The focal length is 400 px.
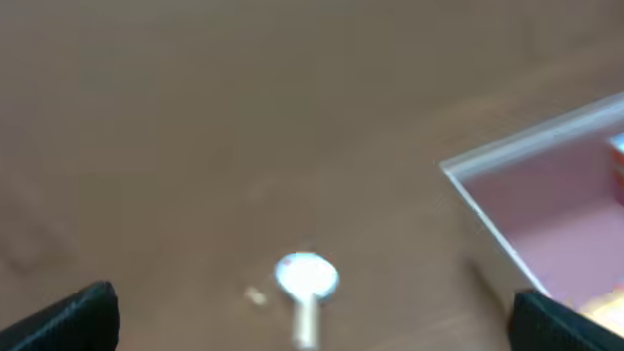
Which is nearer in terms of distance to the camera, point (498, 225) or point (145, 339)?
point (498, 225)

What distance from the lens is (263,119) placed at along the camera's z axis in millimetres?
597

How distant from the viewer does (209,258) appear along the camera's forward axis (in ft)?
1.667

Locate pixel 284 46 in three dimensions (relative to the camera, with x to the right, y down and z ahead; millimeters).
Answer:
(-38, -180, 552)

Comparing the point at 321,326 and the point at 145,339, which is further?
the point at 145,339

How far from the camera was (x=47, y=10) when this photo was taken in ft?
1.664

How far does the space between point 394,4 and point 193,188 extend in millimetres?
405

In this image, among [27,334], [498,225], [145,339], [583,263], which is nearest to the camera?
[27,334]

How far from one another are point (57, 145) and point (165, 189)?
164mm

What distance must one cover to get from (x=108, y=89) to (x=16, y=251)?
1.084 feet

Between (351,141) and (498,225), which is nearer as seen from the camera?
(498,225)

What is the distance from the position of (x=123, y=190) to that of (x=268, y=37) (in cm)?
32.7

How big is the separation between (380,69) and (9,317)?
0.651 meters

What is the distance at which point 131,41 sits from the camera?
0.533 m

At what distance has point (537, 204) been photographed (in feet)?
1.058

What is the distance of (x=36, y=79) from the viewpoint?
21.41 inches

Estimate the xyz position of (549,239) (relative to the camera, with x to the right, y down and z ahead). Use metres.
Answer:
(0.193, 0.052, 0.325)

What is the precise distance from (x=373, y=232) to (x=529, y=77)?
353mm

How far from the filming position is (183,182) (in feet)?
2.073

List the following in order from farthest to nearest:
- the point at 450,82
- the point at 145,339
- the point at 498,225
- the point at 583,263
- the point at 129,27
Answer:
1. the point at 450,82
2. the point at 129,27
3. the point at 145,339
4. the point at 498,225
5. the point at 583,263

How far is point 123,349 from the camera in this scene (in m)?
0.429

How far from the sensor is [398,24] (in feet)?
1.805

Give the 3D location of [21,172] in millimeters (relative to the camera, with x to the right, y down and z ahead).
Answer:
(-434, -5, 602)
